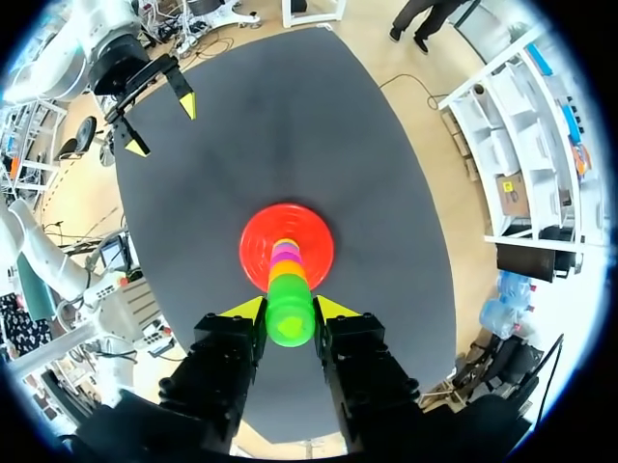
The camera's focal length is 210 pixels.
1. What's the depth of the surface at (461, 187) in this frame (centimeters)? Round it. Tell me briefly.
Close to 111 cm.
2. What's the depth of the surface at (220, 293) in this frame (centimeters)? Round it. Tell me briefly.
Close to 38 cm.
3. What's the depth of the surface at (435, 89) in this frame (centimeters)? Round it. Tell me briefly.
Close to 109 cm.
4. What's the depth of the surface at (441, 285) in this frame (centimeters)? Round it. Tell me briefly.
Close to 38 cm.
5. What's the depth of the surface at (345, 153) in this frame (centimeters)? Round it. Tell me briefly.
Close to 37 cm.
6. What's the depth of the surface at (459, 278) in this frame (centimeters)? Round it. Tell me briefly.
Close to 114 cm.
